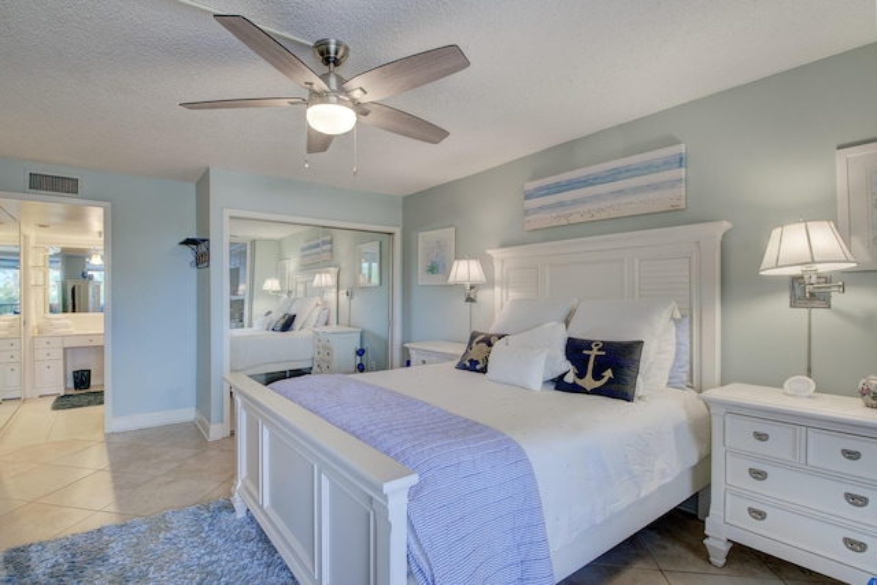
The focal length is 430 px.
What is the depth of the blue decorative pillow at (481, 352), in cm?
277.9
